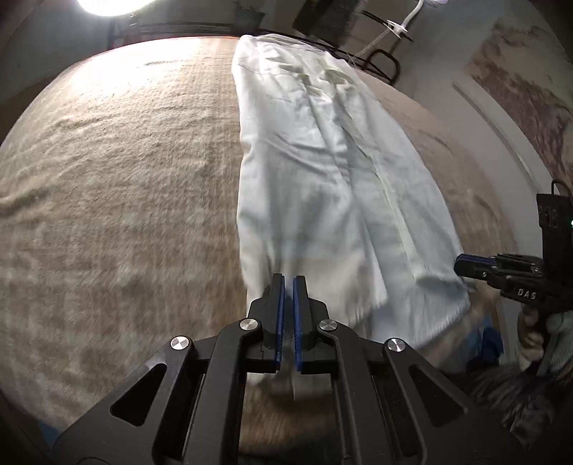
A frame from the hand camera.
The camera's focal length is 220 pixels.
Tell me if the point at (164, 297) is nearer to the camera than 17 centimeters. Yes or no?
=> yes
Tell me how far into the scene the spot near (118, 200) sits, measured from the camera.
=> 12.4 centimeters
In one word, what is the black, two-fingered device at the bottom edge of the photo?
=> Gripper
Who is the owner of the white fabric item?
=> The photo does not show who owns the white fabric item.
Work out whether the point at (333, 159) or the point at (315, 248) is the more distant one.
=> the point at (333, 159)
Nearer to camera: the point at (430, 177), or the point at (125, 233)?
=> the point at (125, 233)
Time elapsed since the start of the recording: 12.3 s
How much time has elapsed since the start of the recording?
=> The elapsed time since the start of the recording is 12.3 s.
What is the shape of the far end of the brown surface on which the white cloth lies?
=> Curved or rounded
